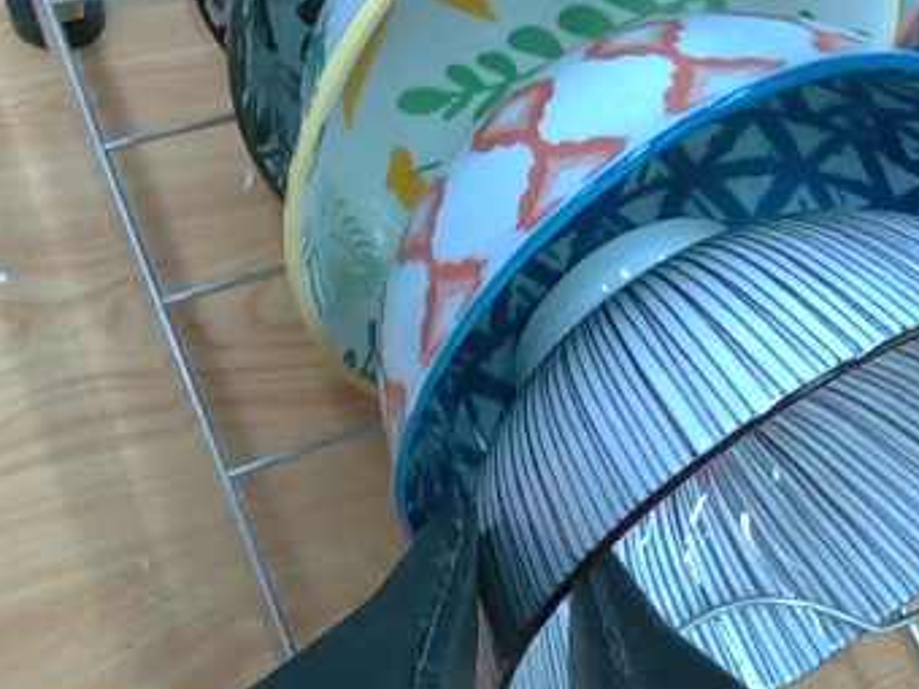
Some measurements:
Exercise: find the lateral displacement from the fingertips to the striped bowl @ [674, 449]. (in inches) right 0.7
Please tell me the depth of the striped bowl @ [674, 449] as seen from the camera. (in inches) 4.9
